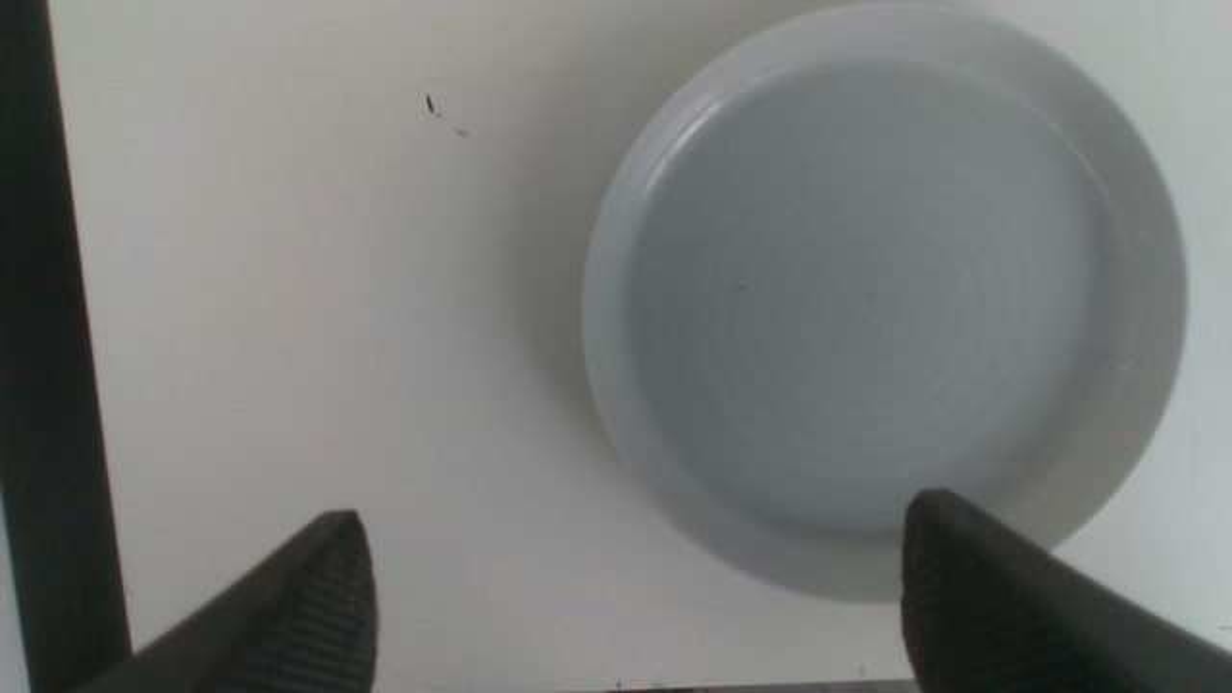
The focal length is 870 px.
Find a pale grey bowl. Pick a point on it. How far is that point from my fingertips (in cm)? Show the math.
Where the fingertips would meet: pixel (652, 560), depth ≈ 11.9 cm
Pale grey bowl: pixel (886, 289), depth ≈ 27.2 cm
Ahead = object depth - fingertip depth = 27.2 - 11.9 = 15.3 cm
Right of the fingertips ≈ 7.7 cm
Down from the fingertips ≈ -4.8 cm
Total distance = sqrt(ahead^2 + right^2 + down^2) = sqrt(15.3^2 + 7.7^2 + (-4.8)^2) = 17.8 cm
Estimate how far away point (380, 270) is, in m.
0.28
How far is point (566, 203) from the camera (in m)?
0.28
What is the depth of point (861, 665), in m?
0.29
